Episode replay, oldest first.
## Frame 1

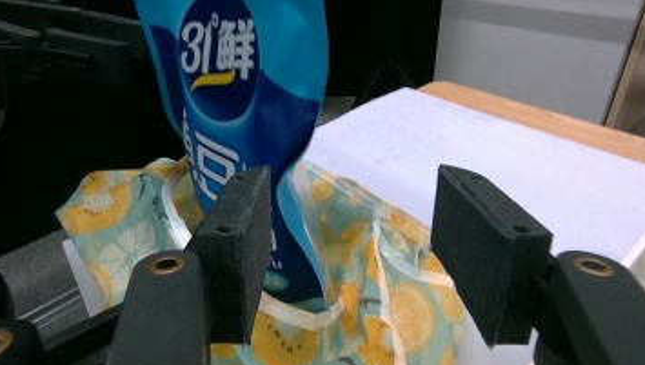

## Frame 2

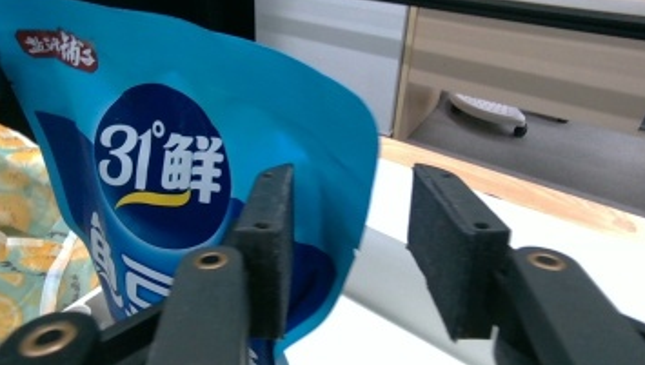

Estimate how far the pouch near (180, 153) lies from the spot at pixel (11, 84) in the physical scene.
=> 9.1 centimetres.
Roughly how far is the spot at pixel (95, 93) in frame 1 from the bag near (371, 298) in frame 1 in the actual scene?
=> 118.7 centimetres.
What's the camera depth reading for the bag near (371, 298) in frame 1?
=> 21.8 centimetres.
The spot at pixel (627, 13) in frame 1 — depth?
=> 115.7 centimetres.
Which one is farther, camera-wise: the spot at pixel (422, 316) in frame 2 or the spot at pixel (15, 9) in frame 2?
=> The spot at pixel (422, 316) in frame 2.
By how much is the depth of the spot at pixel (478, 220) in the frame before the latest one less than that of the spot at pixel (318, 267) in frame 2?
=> 6.9 centimetres.
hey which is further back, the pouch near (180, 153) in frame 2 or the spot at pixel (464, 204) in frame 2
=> The pouch near (180, 153) in frame 2.
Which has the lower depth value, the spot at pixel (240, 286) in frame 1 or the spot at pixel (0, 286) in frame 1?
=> The spot at pixel (240, 286) in frame 1.
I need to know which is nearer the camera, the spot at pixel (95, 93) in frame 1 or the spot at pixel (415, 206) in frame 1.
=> The spot at pixel (415, 206) in frame 1.
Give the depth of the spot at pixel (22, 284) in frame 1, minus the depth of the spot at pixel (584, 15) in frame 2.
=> 32.6 centimetres.
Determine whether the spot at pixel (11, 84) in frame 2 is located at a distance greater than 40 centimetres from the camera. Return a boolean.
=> False
